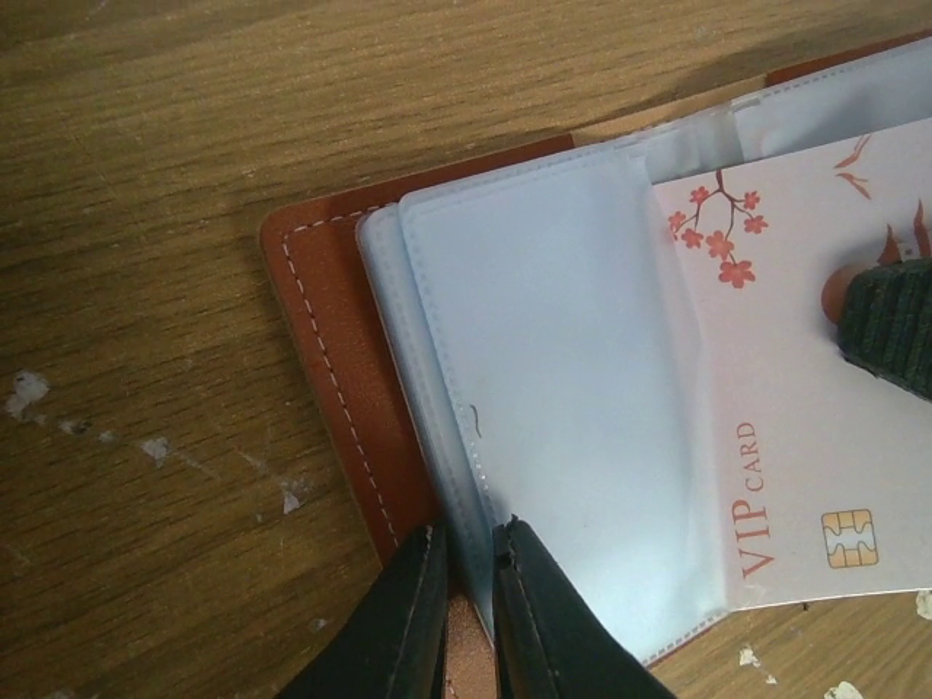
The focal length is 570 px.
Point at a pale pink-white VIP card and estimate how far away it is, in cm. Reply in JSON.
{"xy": [820, 444], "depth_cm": 10.8}
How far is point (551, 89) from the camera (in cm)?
10.3
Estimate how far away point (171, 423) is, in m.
0.085
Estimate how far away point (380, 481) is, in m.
0.093
